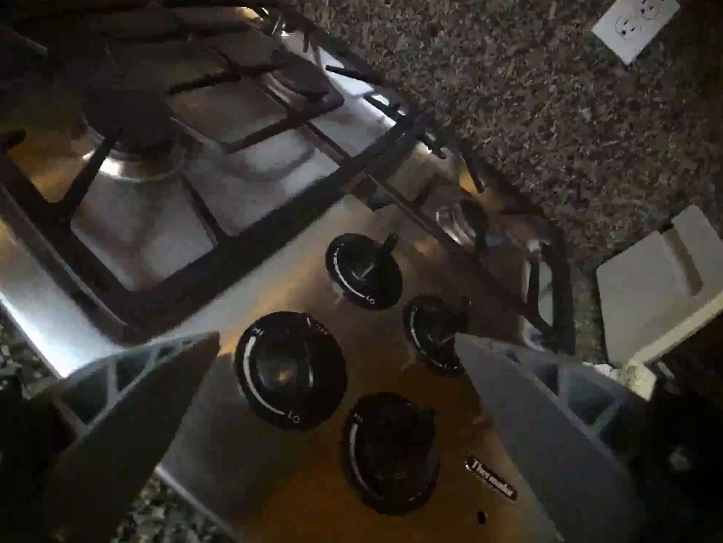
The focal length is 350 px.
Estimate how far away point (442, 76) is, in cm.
52.3
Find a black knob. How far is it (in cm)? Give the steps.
Pixel: (291, 369)
Opposite edges: (269, 313), (314, 427)
Span in the image = √((314 − 269)² + (427 − 313)²) = 123 px
True span ≈ 6.8 cm
Distance from the camera = focal length × true span / span in the image = 350 × 6.8 / 123 = 19.3 cm
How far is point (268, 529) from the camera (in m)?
0.147
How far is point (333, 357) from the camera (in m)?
0.215
